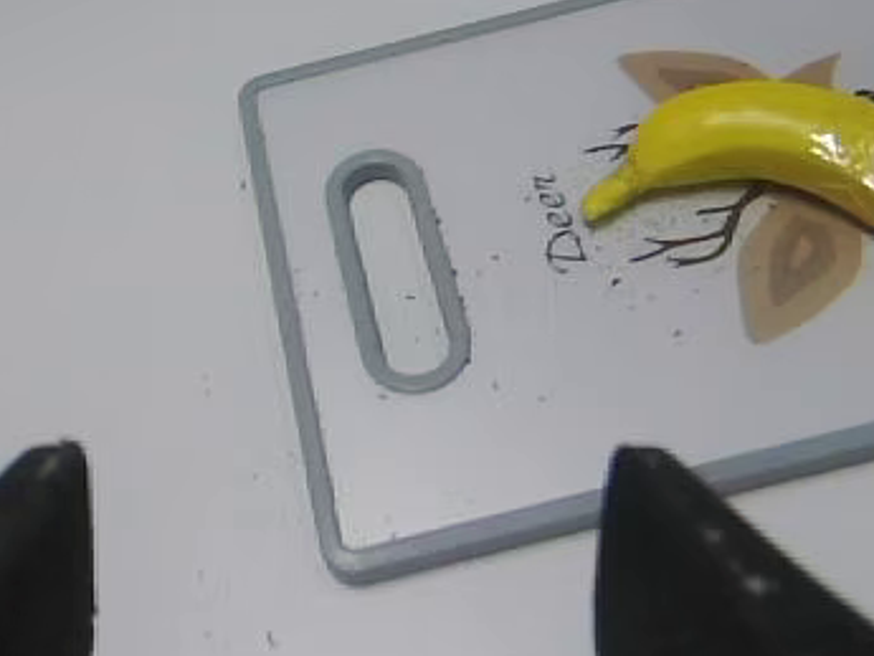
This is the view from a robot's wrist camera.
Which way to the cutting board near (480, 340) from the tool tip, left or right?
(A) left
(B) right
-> (B) right
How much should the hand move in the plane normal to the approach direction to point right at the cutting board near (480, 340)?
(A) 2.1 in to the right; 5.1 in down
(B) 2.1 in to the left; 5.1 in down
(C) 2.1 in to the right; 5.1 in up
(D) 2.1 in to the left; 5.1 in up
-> (A) 2.1 in to the right; 5.1 in down
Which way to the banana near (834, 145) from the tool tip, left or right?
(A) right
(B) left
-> (A) right
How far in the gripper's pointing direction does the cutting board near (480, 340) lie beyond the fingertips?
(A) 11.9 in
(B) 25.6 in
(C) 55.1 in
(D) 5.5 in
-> (A) 11.9 in
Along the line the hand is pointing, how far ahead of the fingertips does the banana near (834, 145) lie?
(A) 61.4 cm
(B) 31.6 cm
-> (B) 31.6 cm
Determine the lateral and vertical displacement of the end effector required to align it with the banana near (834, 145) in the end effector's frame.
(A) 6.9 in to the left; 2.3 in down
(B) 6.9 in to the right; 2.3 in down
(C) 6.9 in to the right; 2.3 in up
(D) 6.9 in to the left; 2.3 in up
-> (B) 6.9 in to the right; 2.3 in down
